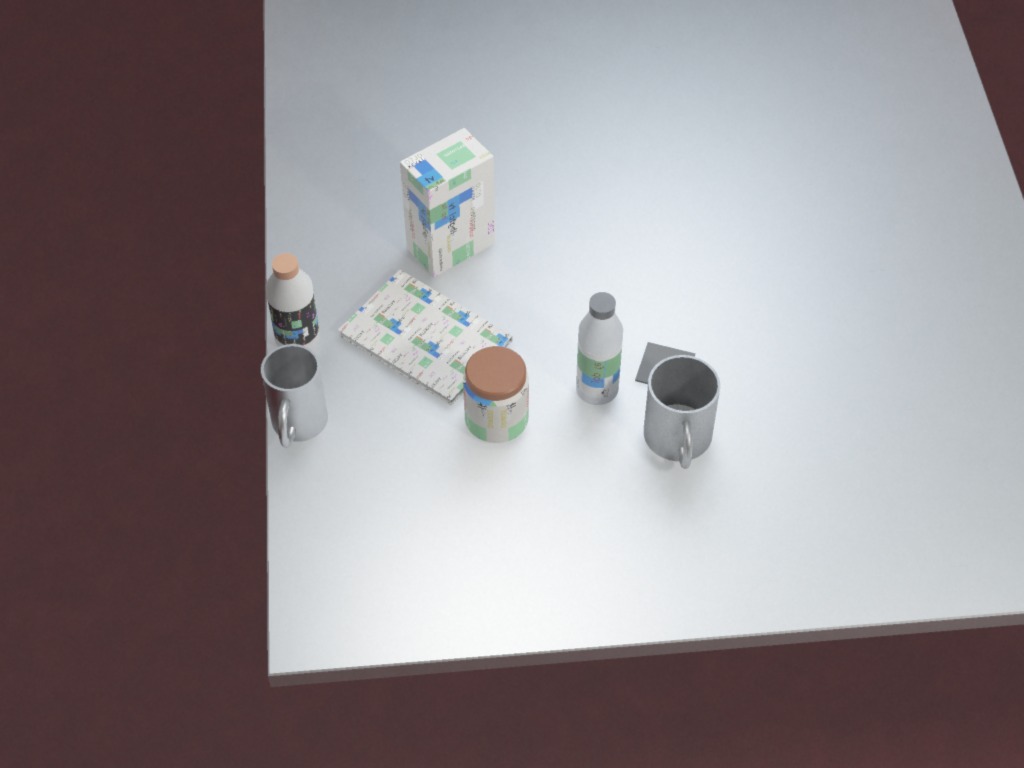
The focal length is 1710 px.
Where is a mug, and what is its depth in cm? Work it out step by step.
Pixel: (299, 404)
Edge pixels: (285, 345), (304, 440)
Apparent size = sqrt((304 - 285)^2 + (440 - 345)^2) = 97 px
True size ≈ 11.4 cm
Distance = focal length * true size / apparent size = 1710 * 11.4 / 97 = 201.0 cm
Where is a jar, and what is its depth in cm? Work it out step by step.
Pixel: (496, 394)
Edge pixels: (496, 346), (496, 442)
Apparent size = 442 - 346 = 96 px
True size ≈ 11.4 cm
Distance = focal length * true size / apparent size = 1710 * 11.4 / 96 = 203.1 cm
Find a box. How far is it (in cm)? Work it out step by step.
Pixel: (448, 201)
Edge pixels: (403, 206), (493, 199)
Apparent size = sqrt((493 - 403)^2 + (206 - 199)^2) = 90 px
True size ≈ 11.1 cm
Distance = focal length * true size / apparent size = 1710 * 11.1 / 90 = 210.9 cm
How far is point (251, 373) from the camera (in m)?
3.219
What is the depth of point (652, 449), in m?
1.986
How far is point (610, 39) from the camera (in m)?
2.400
